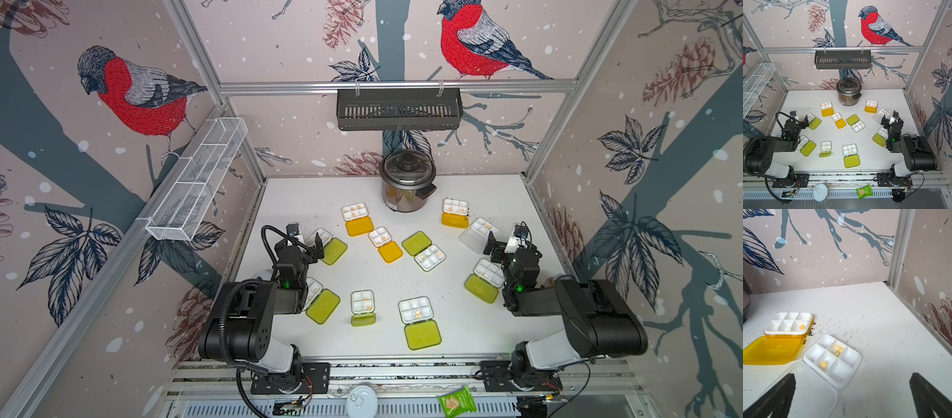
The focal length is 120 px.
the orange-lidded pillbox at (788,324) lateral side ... Left.
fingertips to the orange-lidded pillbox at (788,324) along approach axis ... 0.17 meters.
